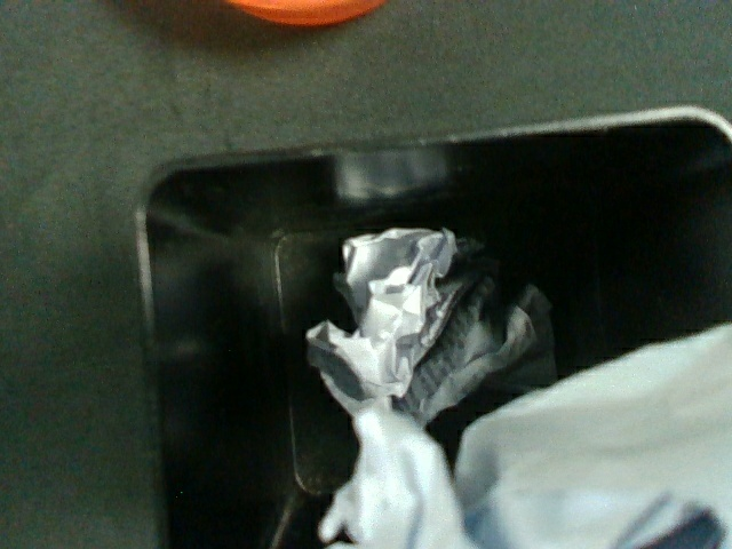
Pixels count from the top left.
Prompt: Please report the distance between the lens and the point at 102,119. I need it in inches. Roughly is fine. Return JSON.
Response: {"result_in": 10}

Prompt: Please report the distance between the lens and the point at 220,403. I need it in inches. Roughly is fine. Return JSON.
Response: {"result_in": 6}

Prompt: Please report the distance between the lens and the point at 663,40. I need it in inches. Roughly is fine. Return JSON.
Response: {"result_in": 9}

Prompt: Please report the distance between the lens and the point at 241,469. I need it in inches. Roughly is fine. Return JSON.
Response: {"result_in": 7}

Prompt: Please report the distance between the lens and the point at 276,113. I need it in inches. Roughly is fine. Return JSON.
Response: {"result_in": 10}

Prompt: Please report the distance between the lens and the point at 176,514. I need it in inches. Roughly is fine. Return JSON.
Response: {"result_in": 5}

